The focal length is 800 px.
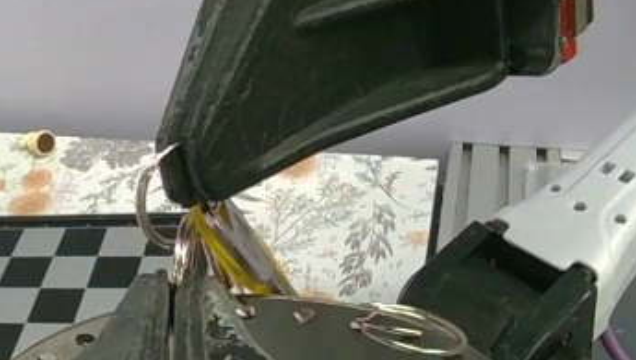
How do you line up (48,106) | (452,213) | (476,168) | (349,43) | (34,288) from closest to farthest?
(349,43) < (34,288) < (452,213) < (476,168) < (48,106)

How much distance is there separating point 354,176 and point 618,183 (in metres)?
0.305

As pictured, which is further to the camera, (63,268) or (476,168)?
(476,168)

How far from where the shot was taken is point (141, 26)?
0.711 m

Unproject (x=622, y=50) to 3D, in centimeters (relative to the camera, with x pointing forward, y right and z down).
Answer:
(66.2, 23.3, -10.0)

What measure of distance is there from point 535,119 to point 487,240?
330 millimetres

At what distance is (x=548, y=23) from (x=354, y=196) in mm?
501

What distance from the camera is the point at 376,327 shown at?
6.51 inches

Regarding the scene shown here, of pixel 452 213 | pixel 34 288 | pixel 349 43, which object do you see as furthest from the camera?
pixel 452 213

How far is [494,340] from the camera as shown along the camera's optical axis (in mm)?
354

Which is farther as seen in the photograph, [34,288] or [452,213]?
[452,213]

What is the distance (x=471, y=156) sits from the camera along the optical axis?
0.710 m

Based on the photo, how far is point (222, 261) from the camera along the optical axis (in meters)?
0.154

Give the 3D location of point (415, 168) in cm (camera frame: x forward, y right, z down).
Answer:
(69.8, 8.0, -0.9)

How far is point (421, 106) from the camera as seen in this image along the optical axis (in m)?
0.166

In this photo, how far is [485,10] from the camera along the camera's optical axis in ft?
0.561

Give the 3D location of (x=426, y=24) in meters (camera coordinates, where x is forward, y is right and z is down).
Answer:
(0.173, 0.022, -0.033)

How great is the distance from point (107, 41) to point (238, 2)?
0.622 m

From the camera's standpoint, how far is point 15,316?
0.538 meters

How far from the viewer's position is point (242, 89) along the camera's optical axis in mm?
135

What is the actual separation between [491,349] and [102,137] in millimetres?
538

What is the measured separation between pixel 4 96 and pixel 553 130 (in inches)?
20.74

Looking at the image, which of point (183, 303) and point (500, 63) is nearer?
point (183, 303)
